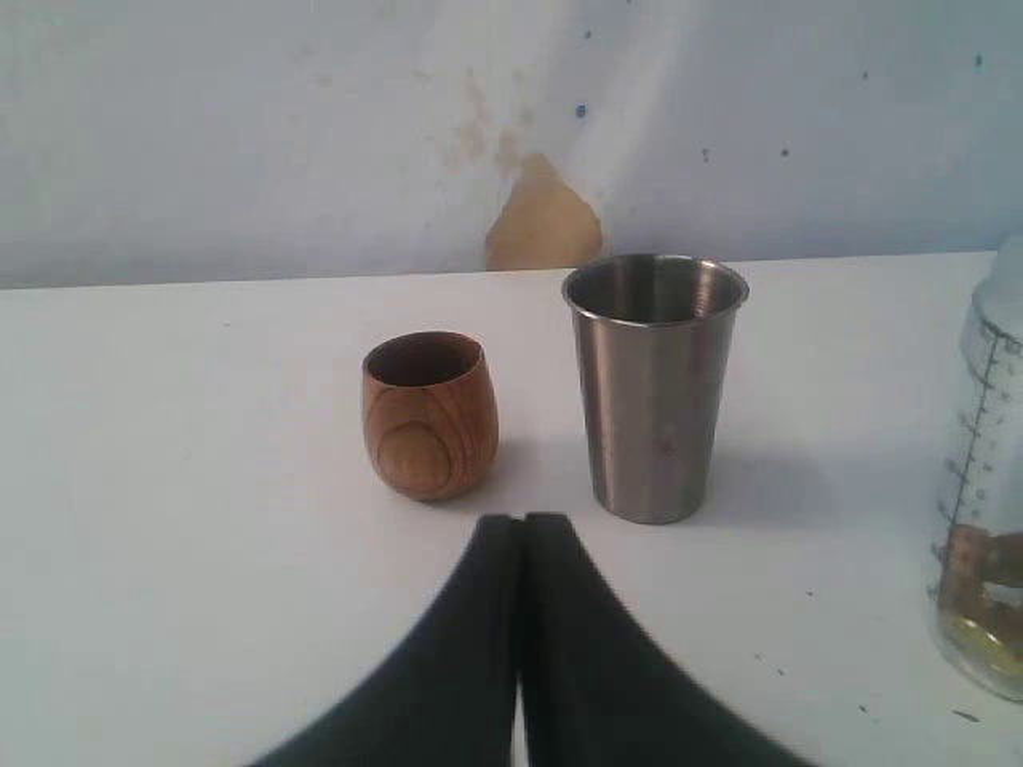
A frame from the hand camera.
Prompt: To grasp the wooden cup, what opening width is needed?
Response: Around 2.7 inches.

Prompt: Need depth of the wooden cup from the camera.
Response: Around 15.0 inches.

